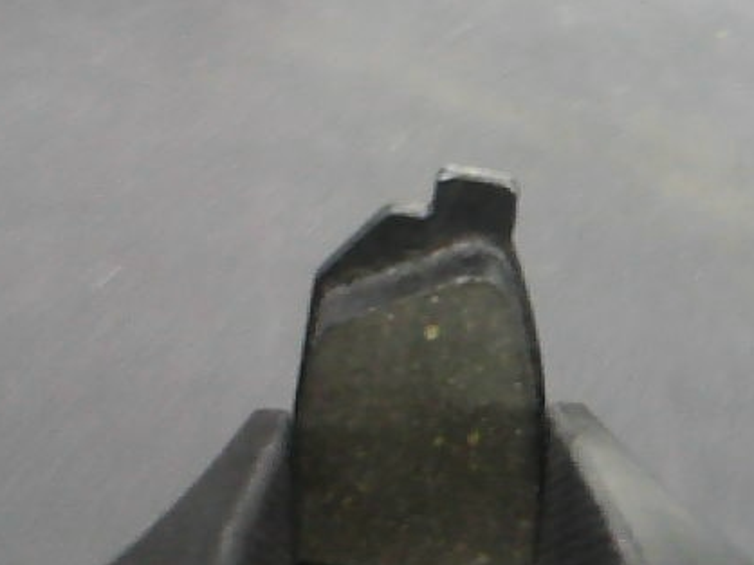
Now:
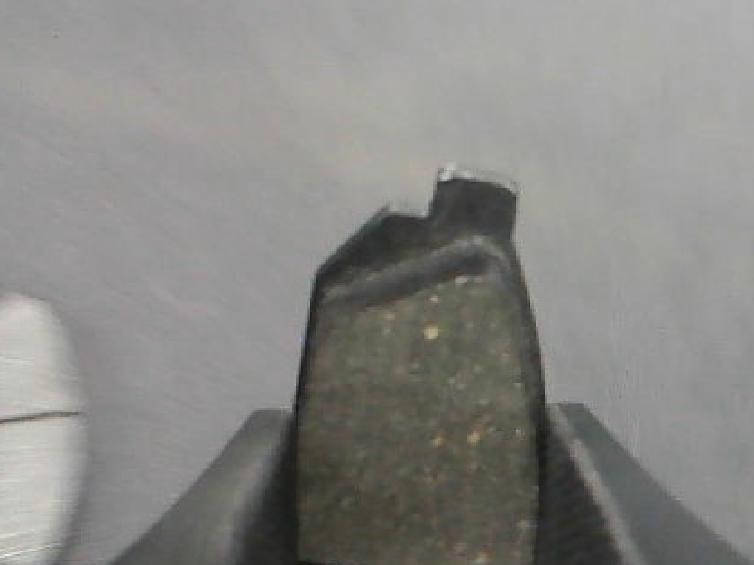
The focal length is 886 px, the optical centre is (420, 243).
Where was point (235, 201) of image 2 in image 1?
[564, 193]
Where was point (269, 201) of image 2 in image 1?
[591, 198]
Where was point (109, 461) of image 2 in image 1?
hidden
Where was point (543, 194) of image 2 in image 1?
out of view
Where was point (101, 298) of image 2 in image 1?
hidden
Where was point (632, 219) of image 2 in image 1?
out of view
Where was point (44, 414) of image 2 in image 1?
hidden
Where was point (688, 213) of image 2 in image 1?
out of view
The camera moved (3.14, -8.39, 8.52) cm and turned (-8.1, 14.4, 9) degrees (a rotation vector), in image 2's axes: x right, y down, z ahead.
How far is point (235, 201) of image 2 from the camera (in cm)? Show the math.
Same point in image 1: (564, 193)
Lens distortion: small
Without the rotation = (564, 193) rotated by (8.1, -14.4, -9) degrees = (321, 62)
Shift in y = 62 - 201 = -139 px
Pixels from centre = 62 - 243 = -181 px
Depth = (focal length * move down - pixels from centre * move ahead) / shift = (886 * (-8.39) - (-181) * 8.52) / (-139) = (-7433.54 - (-1542.12)) / (-139) = -5891.42 / (-139) = 42.4 cm
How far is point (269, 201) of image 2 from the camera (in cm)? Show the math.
Same point in image 1: (591, 198)
Lens distortion: small
Without the rotation = (591, 198) rotated by (8.1, -14.4, -9) degrees = (349, 63)
Shift in y = 63 - 201 = -138 px
Pixels from centre = 63 - 243 = -180 px
Depth = (focal length * move down - pixels from centre * move ahead) / shift = (886 * (-8.39) - (-180) * 8.52) / (-138) = (-7433.54 - (-1533.6)) / (-138) = -5899.94 / (-138) = 42.8 cm
